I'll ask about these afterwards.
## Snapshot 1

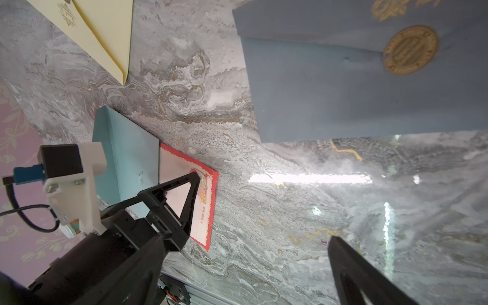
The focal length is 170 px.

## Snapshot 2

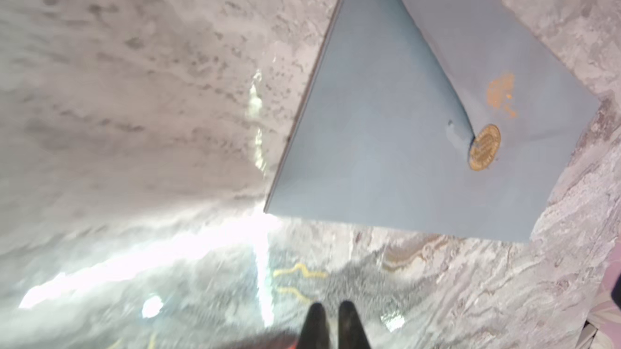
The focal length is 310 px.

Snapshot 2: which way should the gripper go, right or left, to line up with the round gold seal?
right
